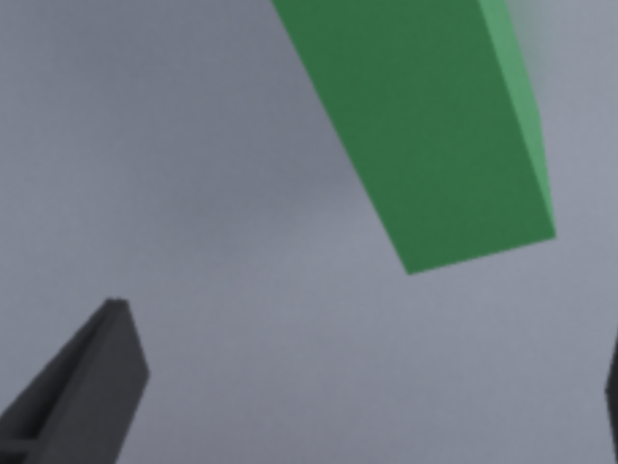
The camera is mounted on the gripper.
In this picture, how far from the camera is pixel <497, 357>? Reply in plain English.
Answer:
The camera is 288 mm from pixel <497, 357>.
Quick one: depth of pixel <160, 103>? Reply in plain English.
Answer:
245 mm, roughly.
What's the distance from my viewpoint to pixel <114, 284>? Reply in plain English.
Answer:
294 mm or so.
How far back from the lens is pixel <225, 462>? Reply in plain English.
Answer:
It's roughly 352 mm from the lens.
